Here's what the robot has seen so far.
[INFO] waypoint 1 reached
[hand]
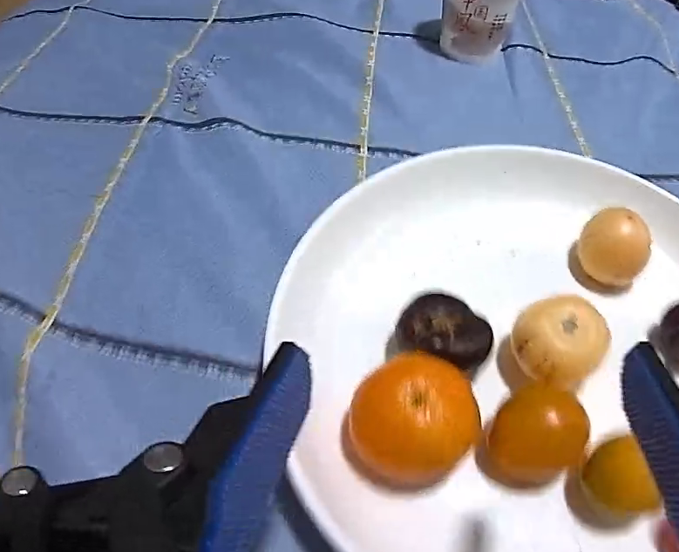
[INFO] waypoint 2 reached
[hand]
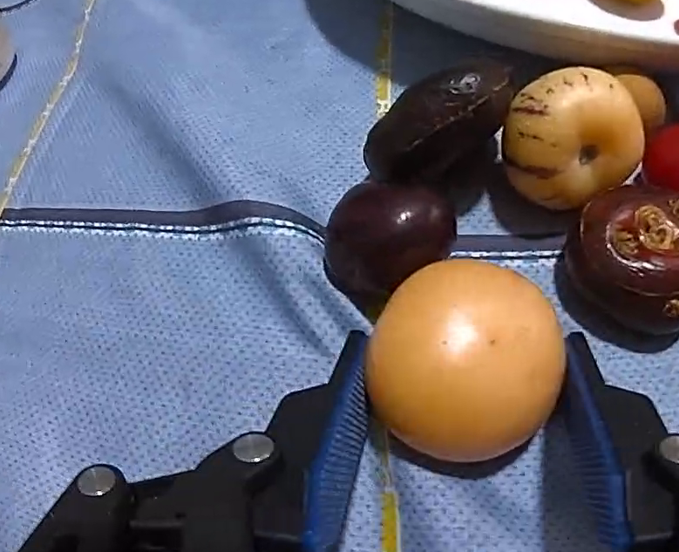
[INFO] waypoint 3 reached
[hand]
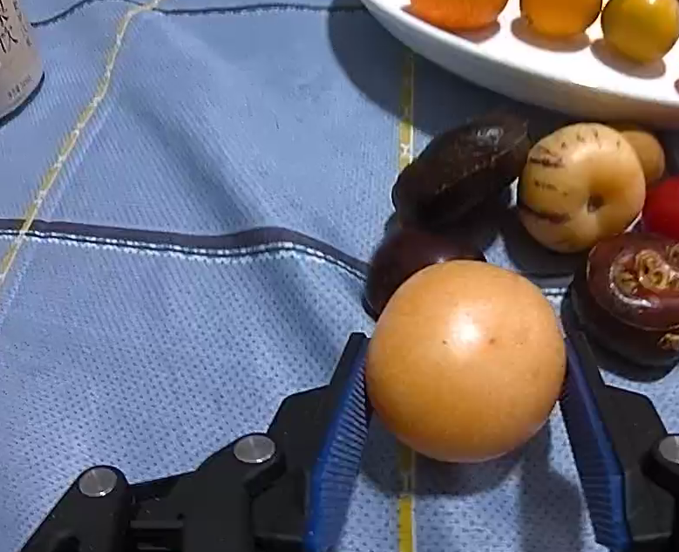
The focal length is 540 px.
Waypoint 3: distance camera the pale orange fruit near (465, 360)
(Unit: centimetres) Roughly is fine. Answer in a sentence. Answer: The pale orange fruit near (465, 360) is at a depth of 10 centimetres.
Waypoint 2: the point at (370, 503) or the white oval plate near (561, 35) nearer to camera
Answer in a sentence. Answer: Of the point at (370, 503) and the white oval plate near (561, 35), the shallower in depth is the point at (370, 503).
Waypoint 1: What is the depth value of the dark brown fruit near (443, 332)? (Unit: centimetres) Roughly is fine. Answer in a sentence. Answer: The dark brown fruit near (443, 332) sits 21 centimetres from the camera.
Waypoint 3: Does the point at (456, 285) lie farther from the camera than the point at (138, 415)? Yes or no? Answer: No.
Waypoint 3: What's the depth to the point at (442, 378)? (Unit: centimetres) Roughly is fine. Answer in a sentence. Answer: Looking through the camera, the point at (442, 378) is about 10 centimetres away.
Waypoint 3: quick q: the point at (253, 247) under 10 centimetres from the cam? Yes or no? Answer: No.
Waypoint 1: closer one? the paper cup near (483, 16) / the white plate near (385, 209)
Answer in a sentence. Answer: In the comparison between the paper cup near (483, 16) and the white plate near (385, 209), the closer to the camera is the white plate.
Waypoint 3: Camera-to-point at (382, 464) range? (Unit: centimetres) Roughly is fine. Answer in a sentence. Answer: Seen from the camera, the point at (382, 464) lies at a depth of 13 centimetres.
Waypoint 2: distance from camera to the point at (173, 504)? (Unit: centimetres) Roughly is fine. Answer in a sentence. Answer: The scene depth at the point at (173, 504) is 8 centimetres.
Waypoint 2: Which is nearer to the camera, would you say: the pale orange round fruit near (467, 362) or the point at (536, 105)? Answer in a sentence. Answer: Comparing the pale orange round fruit near (467, 362) and the point at (536, 105), the smaller distance from the camera belongs to the pale orange round fruit near (467, 362).
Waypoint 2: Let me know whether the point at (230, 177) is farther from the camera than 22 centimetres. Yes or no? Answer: No.
